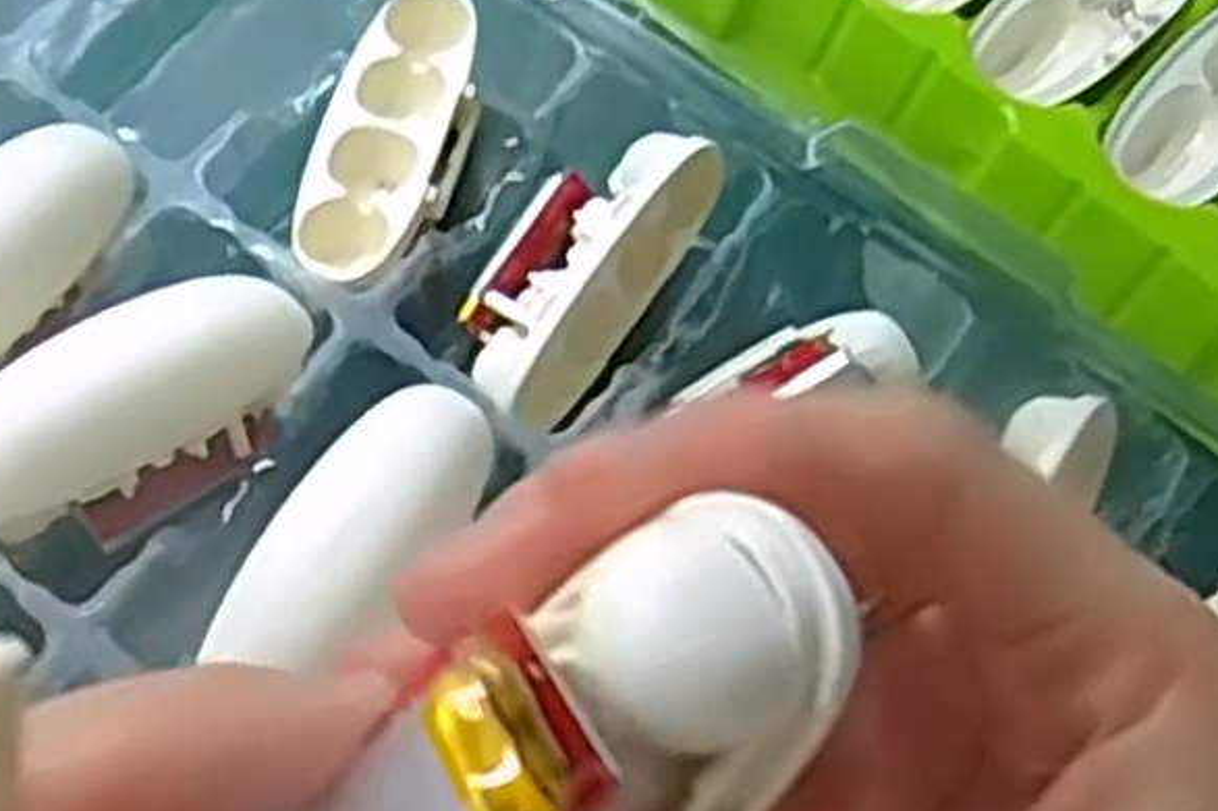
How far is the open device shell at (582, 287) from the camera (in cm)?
28.9
